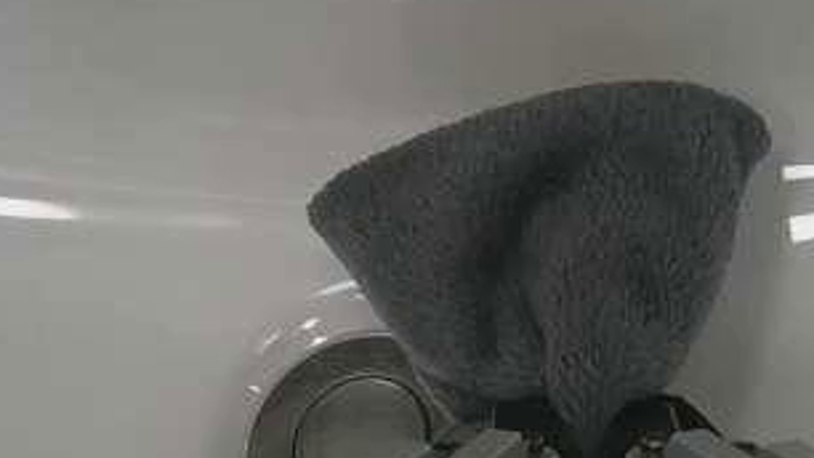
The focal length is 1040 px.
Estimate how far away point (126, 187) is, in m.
0.287
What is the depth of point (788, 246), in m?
0.247
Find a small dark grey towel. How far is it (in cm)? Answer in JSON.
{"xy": [543, 240], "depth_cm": 18.5}
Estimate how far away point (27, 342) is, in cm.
28.6
